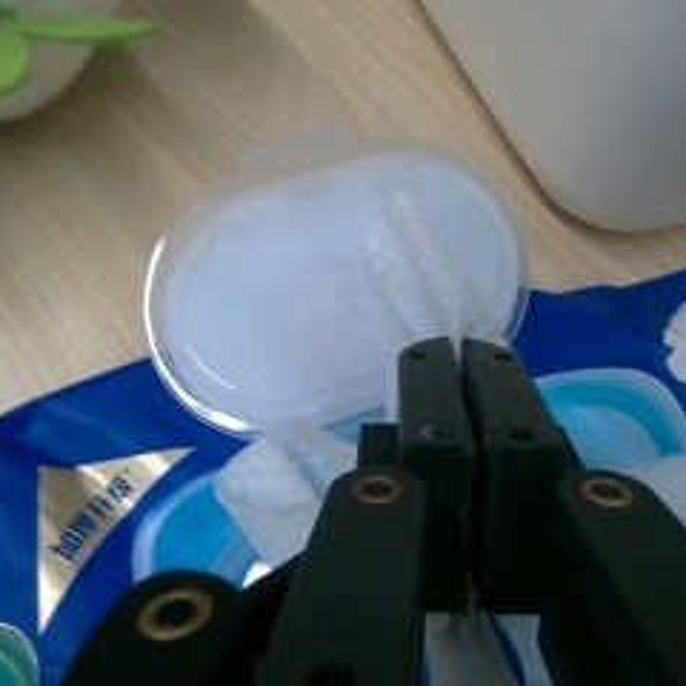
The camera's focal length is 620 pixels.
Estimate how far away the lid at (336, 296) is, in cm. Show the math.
True size ≈ 5.6 cm
Edge pixels: (297, 175), (372, 406)
Apparent size = √((372 − 297)² + (406 − 175)²) = 243 px
Depth = focal length × true size ÷ apparent size = 620 × 5.6 ÷ 243 = 14.3 cm
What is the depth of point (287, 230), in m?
0.14
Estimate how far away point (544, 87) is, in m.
0.17
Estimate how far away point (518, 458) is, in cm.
7.4
